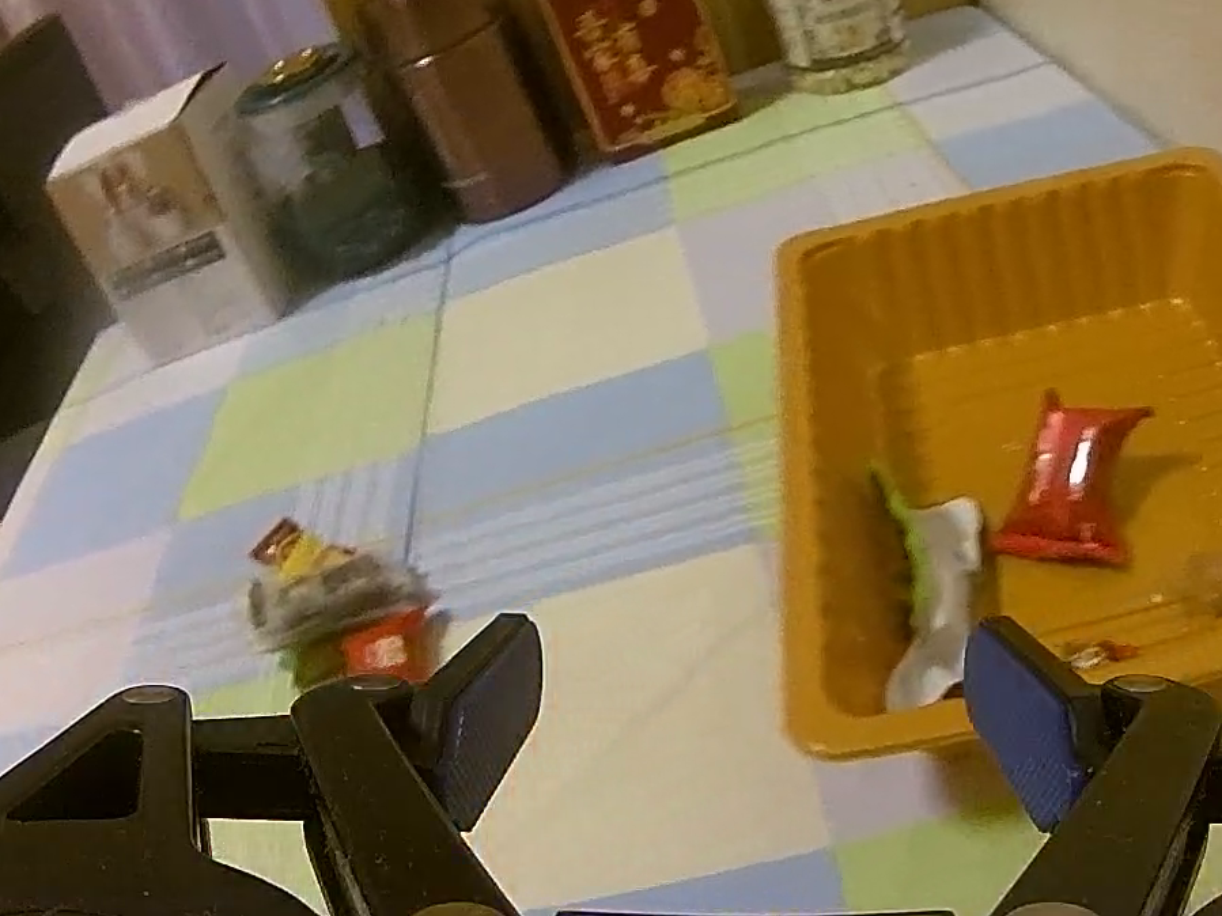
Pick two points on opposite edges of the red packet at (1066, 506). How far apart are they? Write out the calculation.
Real size ≈ 5.8 cm
Edge pixels: (1058, 561), (1083, 408)
Apparent size = √((1083 − 1058)² + (561 − 408)²) = 155 px
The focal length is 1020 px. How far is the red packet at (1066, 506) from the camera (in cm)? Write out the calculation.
Depth = focal length × real size / apparent size = 1020 × 5.8 / 155 = 38.2 cm
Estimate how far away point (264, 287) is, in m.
0.723
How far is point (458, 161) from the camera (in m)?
0.728
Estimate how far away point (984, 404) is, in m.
0.451
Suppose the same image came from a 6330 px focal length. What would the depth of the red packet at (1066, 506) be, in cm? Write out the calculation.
Depth = focal length × real size / apparent size = 6330 × 5.8 / 155 = 236.9 cm
